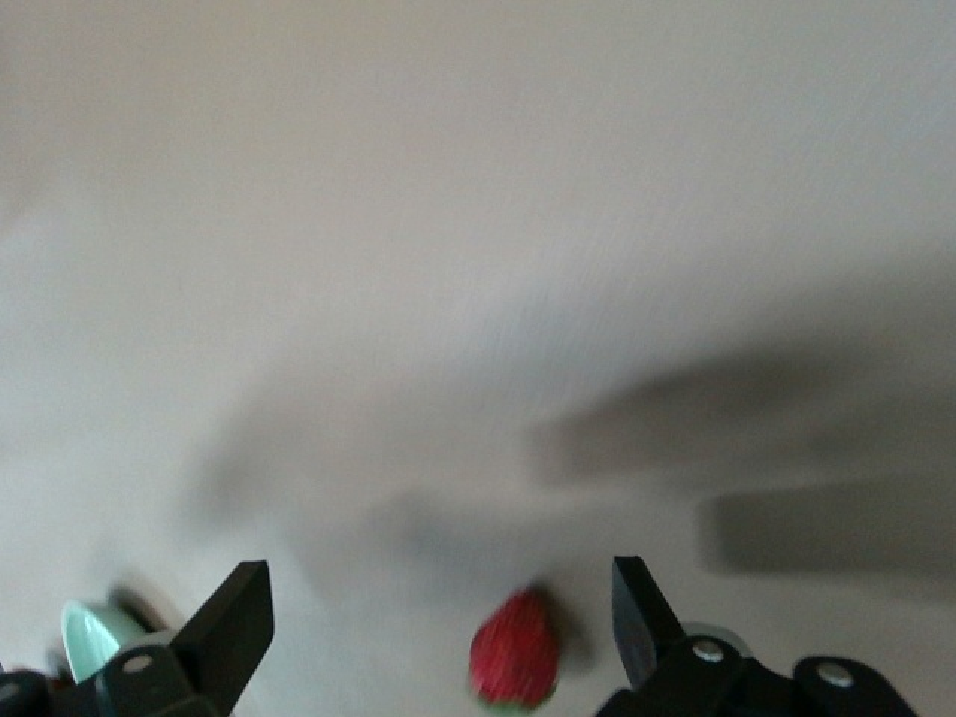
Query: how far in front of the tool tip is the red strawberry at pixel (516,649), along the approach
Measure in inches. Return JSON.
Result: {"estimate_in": 0.7}
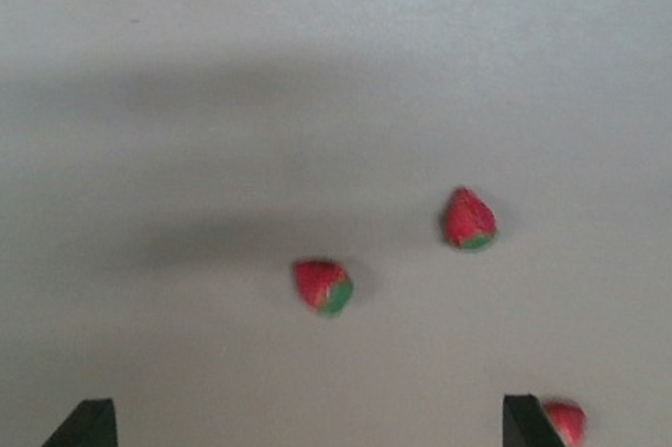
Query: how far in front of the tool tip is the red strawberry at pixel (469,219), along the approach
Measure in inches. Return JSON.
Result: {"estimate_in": 9.0}
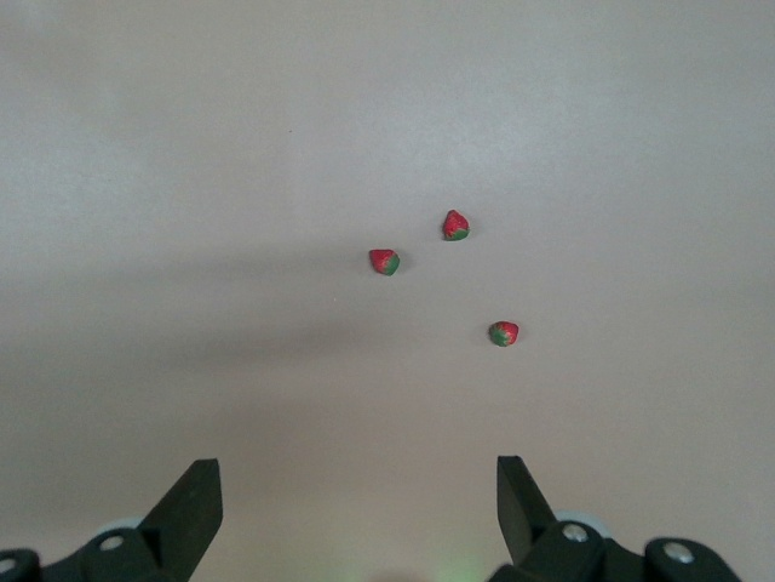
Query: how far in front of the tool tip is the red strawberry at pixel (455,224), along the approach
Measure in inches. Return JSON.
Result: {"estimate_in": 16.8}
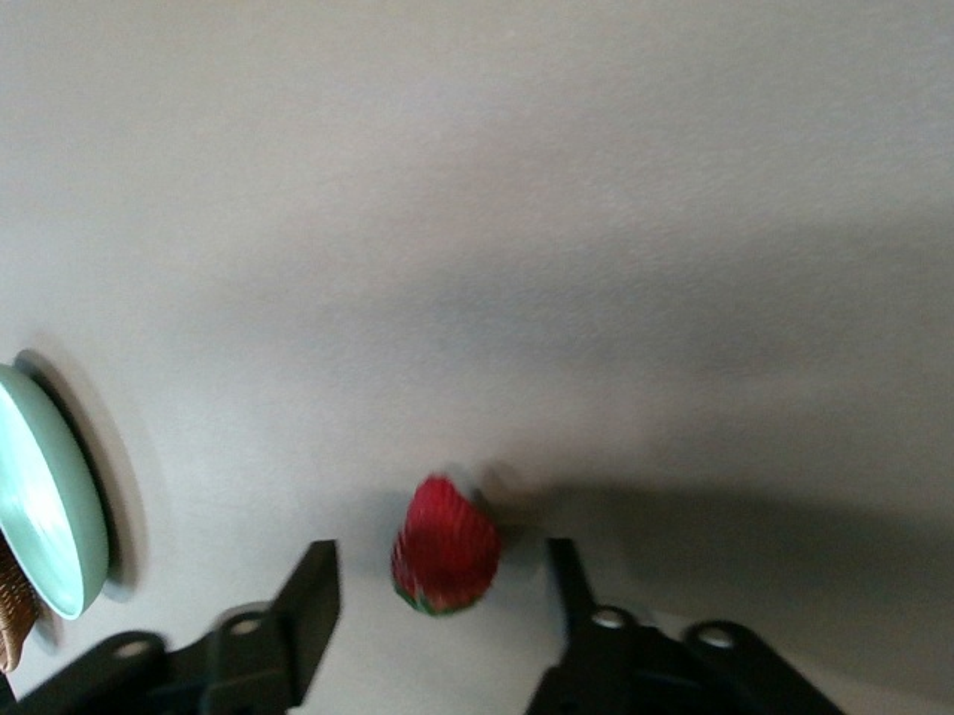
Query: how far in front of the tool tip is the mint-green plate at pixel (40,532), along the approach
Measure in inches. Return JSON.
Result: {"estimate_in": 10.4}
